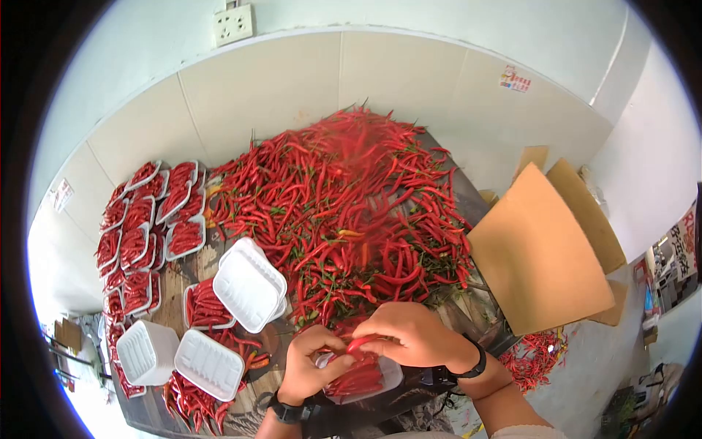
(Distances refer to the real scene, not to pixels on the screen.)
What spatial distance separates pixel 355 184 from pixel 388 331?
1.152 feet

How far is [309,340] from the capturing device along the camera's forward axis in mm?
265

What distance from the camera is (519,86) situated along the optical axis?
646 mm

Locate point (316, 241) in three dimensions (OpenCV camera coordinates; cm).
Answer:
(-10.6, 1.8, 42.6)

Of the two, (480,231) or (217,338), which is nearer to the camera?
(217,338)

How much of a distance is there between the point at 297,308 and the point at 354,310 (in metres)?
0.104

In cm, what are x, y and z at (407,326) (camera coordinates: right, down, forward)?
(3.9, 10.1, 22.7)

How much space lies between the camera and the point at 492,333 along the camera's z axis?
39.0 cm

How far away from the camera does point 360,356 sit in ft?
1.008

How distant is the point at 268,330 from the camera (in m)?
0.350

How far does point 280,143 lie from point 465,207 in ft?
1.658

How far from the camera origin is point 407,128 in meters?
0.645

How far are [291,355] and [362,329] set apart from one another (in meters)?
0.108

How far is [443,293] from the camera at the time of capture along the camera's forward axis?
0.421 m

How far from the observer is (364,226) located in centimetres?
47.0

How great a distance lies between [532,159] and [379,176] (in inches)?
13.56

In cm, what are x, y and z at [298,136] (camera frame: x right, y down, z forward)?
(-19.5, -25.6, 54.1)

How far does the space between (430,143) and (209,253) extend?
67.8 centimetres

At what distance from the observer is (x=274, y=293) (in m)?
0.336
